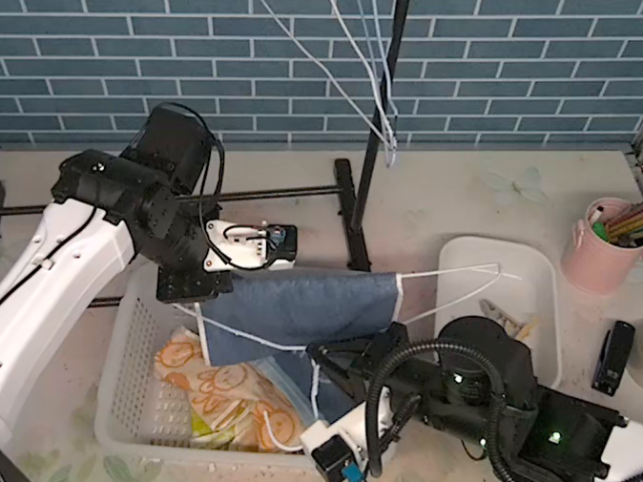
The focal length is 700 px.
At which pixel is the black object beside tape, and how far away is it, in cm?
(617, 340), 96.8 cm
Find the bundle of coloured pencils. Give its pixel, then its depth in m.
(642, 219), 0.940 m
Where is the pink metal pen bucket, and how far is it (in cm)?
(600, 266), 101.8 cm
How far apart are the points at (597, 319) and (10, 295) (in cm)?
84.6
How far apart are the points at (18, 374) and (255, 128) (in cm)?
83.7
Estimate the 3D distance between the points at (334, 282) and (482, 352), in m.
0.268
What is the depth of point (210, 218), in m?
0.721
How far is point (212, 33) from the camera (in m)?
1.096
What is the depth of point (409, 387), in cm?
63.3
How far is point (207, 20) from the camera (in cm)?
107.1
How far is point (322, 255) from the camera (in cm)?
110.0
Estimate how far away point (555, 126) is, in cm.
124.6
